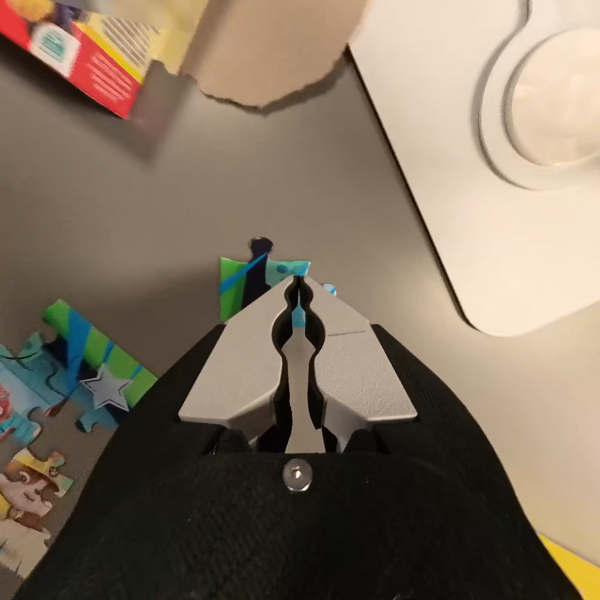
1. From the camera, how far is the surface at (525,504)?
[A] 19 cm
[B] 33 cm
A
2. Report the depth value at the surface at (416,413).
[A] 4 cm
[B] 7 cm
B
3. Measure the surface at (220,221) to the surface at (535,527), straight line.
[A] 32 cm
[B] 20 cm
A
4. Guess how far the surface at (220,221) is from the lens.
[A] 11 cm
[B] 16 cm
[C] 23 cm
[D] 35 cm
B
5. How much distance separates the camera from the surface at (535,527)?
[A] 12 cm
[B] 19 cm
B
6. how far away is the surface at (222,275) from the surface at (46,354)
[A] 14 cm
[B] 22 cm
A
7. what is distance of the surface at (21,111) to the camera
[A] 15 cm
[B] 23 cm
A
8. depth of the surface at (46,354)
[A] 38 cm
[B] 18 cm
B
